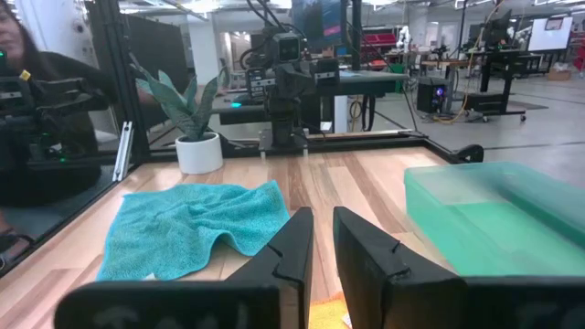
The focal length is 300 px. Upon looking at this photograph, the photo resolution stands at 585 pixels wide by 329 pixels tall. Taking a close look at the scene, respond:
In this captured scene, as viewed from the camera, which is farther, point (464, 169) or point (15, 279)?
point (464, 169)

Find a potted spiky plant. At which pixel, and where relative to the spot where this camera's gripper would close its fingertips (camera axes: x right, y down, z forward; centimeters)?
[196, 119], offset (-22.1, -12.0, 53.6)

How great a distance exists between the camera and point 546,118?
4.086 m

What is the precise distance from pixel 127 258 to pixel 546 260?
496mm

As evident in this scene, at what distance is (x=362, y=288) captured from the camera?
75 mm

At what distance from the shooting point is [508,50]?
13.143 feet

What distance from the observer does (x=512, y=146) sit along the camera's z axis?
3.214m

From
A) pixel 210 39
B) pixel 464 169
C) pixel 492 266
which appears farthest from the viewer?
pixel 210 39

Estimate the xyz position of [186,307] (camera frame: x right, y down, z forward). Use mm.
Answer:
(-13, 17, 35)

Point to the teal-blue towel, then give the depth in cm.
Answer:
(183, 224), 40.4 cm

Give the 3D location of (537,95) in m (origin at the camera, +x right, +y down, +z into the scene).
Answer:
(4.119, -1.186, 4.926)

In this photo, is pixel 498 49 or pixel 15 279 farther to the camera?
pixel 498 49

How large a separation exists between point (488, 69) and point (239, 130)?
4.696m

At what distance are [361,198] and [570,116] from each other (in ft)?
17.181

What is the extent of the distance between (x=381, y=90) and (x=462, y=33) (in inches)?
161.34

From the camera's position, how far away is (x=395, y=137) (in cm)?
80.7

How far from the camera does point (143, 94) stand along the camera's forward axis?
0.741m

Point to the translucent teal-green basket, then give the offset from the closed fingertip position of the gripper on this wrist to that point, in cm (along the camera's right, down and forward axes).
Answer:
(494, 214), offset (28.5, 5.2, 32.1)

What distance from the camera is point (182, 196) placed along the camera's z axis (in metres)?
0.500

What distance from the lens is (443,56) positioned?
15.073 ft
